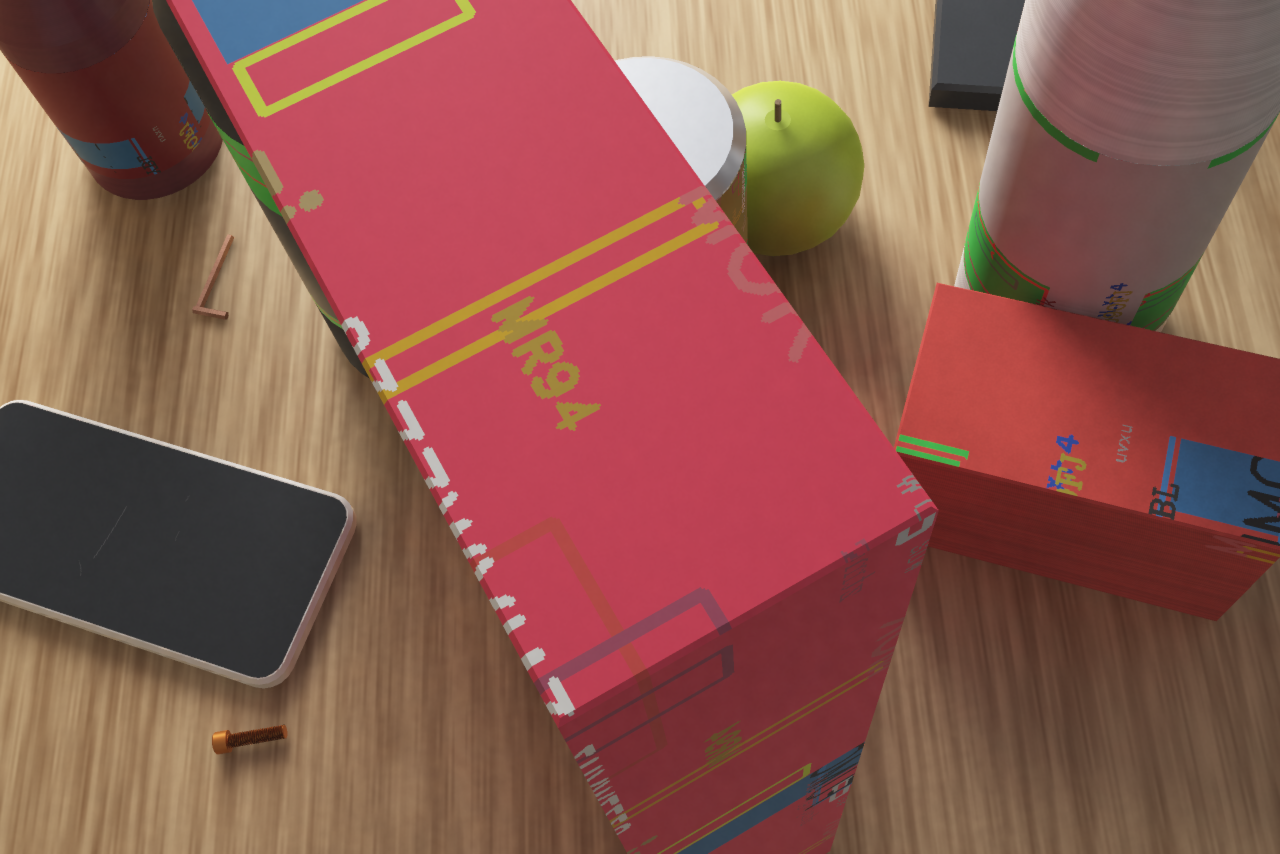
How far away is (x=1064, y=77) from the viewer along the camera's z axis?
0.37 m

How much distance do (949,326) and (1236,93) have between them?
0.12 meters

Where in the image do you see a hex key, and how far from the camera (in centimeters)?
(211, 282), 56.4 centimeters

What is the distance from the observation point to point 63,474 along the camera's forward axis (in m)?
0.53

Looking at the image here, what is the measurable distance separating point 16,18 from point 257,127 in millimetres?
335

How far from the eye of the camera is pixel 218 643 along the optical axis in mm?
492

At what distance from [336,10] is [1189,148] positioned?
24.4 cm

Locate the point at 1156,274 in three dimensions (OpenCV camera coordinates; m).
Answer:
(0.161, -0.047, 0.434)

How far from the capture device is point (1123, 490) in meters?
0.42

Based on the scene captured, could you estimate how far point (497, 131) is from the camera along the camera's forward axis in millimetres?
216

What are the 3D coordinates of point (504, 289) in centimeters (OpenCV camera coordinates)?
(-2.0, -2.0, 20.3)

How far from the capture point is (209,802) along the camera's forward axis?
1.562 feet

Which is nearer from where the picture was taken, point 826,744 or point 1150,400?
point 826,744

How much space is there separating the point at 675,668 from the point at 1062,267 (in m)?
0.30

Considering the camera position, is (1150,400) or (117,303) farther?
(117,303)

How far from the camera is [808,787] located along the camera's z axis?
1.053 feet

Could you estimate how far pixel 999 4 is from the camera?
0.58m

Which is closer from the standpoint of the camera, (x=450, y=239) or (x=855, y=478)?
(x=855, y=478)
